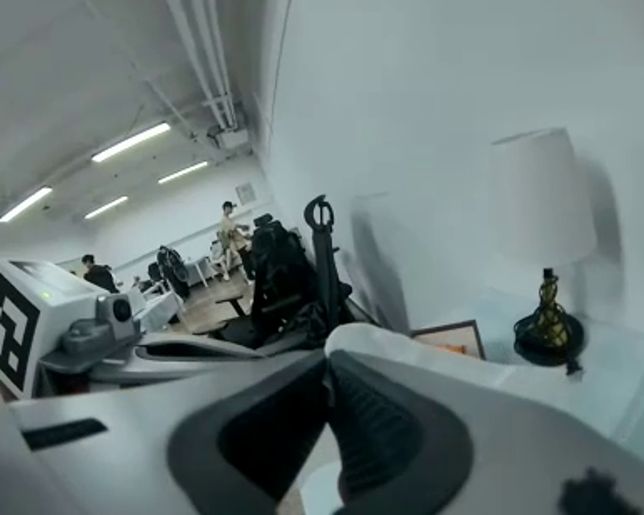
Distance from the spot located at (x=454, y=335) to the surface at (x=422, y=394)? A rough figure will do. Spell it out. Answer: forty-two centimetres
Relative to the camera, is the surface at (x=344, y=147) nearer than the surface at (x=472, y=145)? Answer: nope
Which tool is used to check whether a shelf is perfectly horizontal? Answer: A spirit level
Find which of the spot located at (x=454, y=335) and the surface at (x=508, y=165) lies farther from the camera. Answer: the spot located at (x=454, y=335)
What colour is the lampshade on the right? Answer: White
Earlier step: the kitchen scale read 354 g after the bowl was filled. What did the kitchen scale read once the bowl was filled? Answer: The kitchen scale read 354 g.
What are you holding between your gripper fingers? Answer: You don't appear to be holding anything between your fingers.
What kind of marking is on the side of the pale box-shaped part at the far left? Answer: A bold black-and-white blocky pattern
